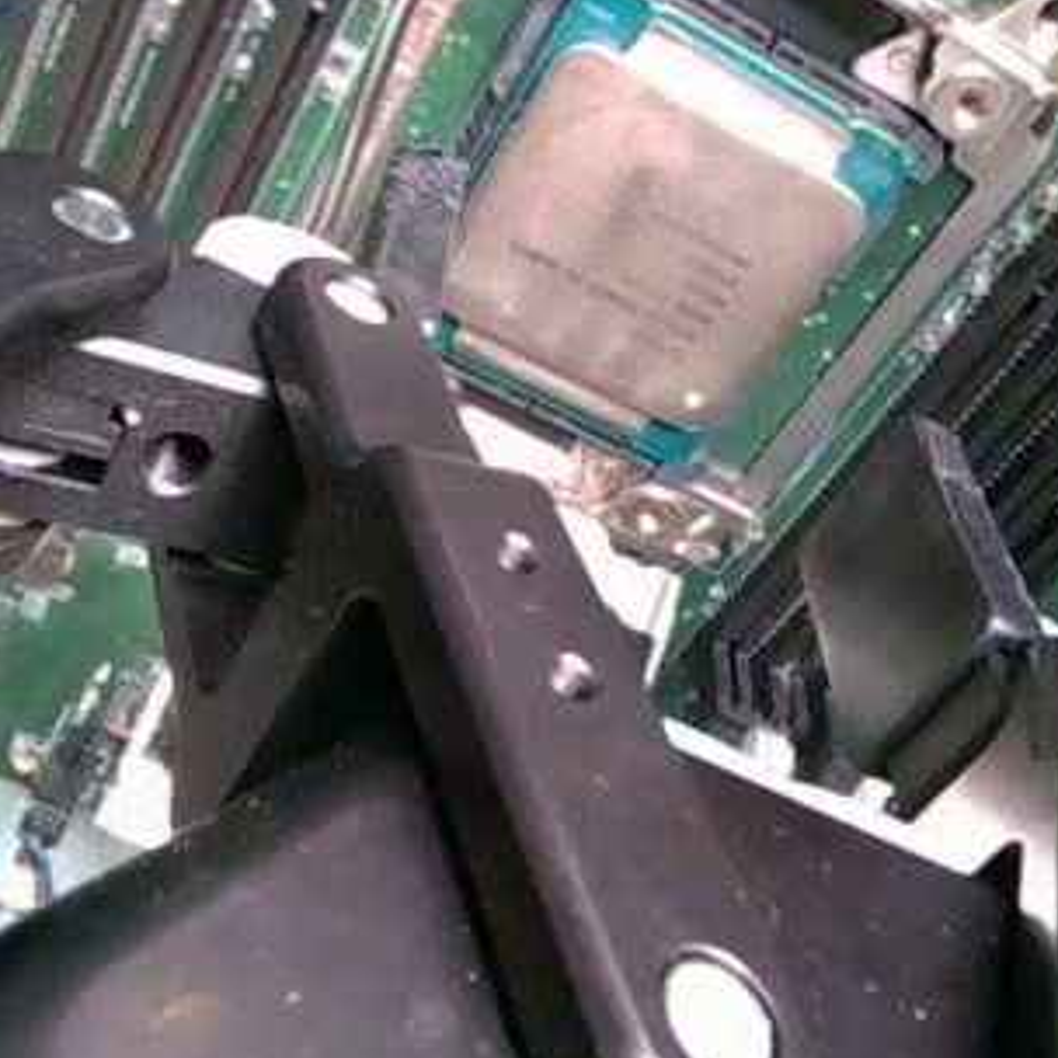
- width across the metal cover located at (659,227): 4.3 centimetres
